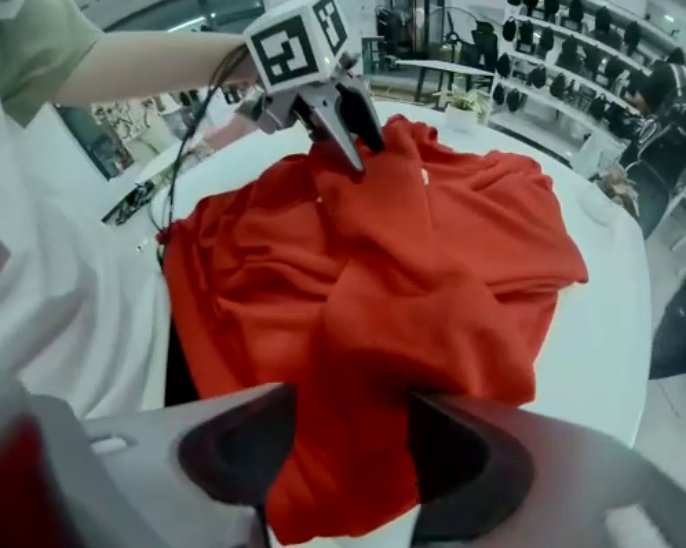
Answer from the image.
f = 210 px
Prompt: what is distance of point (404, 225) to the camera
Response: 6.9 in

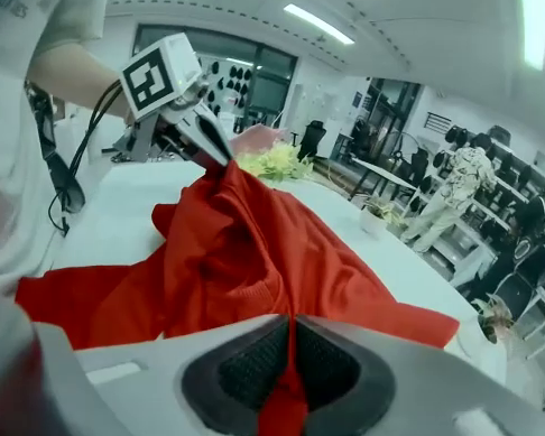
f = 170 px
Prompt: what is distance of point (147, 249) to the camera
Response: 7.3 in

